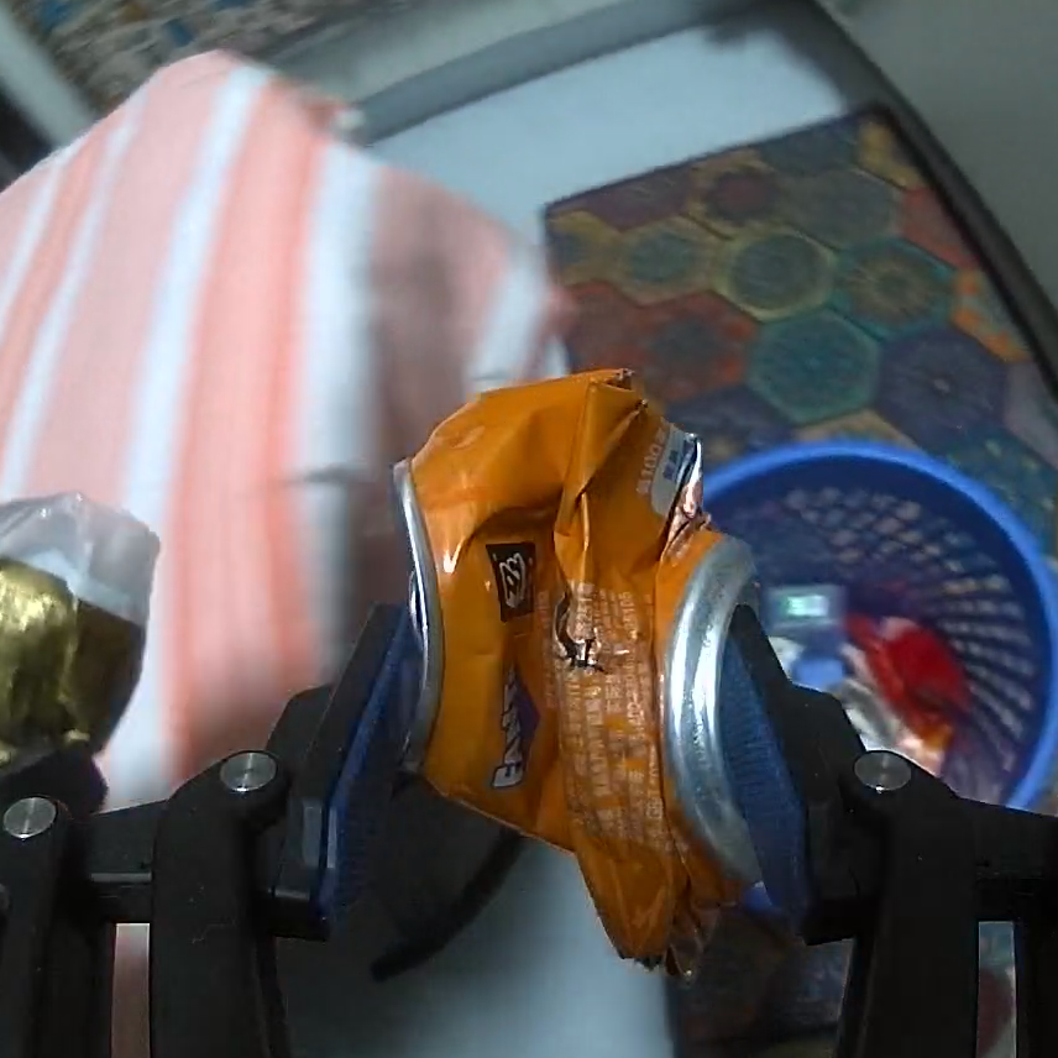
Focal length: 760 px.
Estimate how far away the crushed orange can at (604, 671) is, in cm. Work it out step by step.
True size ≈ 4.0 cm
Opposite edges: (423, 681), (711, 666)
Size in the image = √((711 − 423)² + (681 − 666)²) = 288 px
Distance from the camera = focal length × true size ÷ size in the image = 760 × 4.0 ÷ 288 = 10.6 cm
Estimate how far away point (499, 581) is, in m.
0.10
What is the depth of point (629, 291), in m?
0.81
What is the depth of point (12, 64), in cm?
76.5
